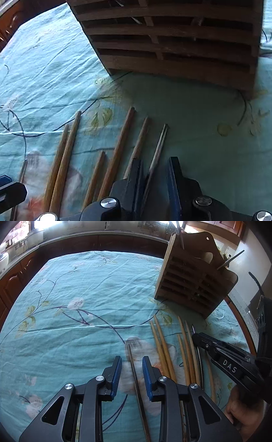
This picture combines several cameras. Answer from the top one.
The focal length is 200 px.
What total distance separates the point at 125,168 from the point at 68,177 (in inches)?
1.92

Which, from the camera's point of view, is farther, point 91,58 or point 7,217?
point 91,58

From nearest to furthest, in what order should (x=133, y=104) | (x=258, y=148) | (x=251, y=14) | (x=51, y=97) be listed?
(x=251, y=14), (x=258, y=148), (x=133, y=104), (x=51, y=97)

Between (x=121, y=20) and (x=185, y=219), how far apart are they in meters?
0.134

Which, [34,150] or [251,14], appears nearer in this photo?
[251,14]

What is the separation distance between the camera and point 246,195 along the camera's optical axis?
0.318 feet

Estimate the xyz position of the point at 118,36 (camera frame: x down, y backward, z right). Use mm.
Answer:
(-60, -157, -15)

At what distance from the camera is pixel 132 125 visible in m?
0.154

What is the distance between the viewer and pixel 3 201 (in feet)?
0.379

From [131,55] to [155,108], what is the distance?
0.049 meters

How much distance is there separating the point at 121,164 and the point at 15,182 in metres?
0.091

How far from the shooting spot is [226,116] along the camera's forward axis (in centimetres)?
13.3

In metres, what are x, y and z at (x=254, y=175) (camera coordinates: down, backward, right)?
(0.040, -0.102, 0.071)

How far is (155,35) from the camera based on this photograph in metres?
0.132

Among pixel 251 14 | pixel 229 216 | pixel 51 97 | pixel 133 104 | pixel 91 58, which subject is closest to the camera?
pixel 229 216

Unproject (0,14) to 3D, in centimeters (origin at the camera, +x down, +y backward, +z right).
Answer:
(-58.6, -91.5, -84.8)

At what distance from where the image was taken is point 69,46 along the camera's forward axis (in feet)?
0.900

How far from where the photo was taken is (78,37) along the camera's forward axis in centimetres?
28.3

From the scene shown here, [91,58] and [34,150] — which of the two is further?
[91,58]

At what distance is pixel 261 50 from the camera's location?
0.516 ft

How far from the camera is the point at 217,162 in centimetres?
11.6

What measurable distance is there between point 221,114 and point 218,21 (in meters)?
0.065
